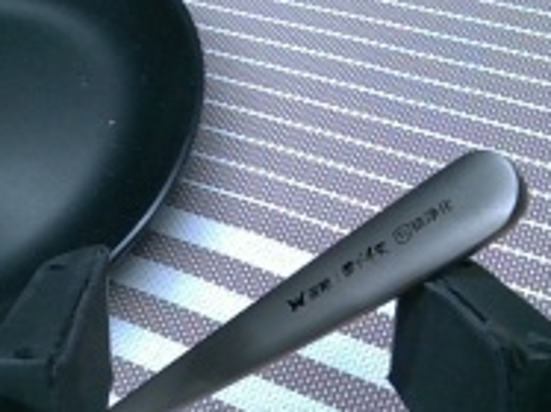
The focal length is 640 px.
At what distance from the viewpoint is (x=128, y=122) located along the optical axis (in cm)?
22.9

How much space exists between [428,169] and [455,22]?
0.08 meters

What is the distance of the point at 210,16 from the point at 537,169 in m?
0.14

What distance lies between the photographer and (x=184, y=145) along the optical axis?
0.20 meters

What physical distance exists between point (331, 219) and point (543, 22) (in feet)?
0.41

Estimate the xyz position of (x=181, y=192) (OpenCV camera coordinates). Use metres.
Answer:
(-0.034, -0.005, 0.225)

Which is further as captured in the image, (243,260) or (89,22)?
(89,22)

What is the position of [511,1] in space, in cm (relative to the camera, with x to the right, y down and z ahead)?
(9.4, -8.2, 27.7)

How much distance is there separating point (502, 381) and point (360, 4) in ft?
0.75

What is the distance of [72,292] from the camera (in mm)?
82

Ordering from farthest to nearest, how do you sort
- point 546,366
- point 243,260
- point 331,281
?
point 243,260, point 331,281, point 546,366

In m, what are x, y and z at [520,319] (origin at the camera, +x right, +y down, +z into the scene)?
(0.028, 0.014, 0.078)

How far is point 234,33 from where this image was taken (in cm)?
27.0

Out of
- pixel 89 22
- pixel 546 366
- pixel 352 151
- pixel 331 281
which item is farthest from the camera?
pixel 89 22

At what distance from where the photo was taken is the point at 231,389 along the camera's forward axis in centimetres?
18.5

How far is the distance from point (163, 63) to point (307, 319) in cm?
16.3

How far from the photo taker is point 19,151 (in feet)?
0.74

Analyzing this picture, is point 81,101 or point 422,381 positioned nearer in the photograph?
point 422,381

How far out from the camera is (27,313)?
77 millimetres

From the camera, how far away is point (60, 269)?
90 millimetres

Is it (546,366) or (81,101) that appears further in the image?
(81,101)

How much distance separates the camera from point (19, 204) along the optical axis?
0.698 ft

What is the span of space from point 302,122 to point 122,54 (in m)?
0.07
